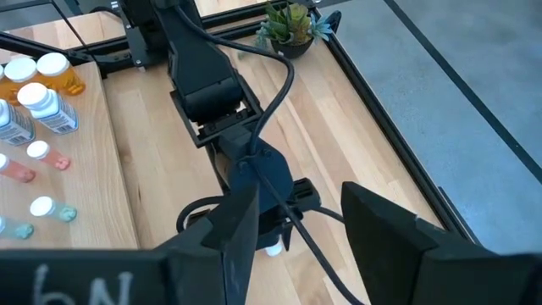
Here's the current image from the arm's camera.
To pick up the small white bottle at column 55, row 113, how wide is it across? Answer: Roughly 0.048 m.
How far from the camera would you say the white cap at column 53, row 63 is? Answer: About 0.456 m from the camera.
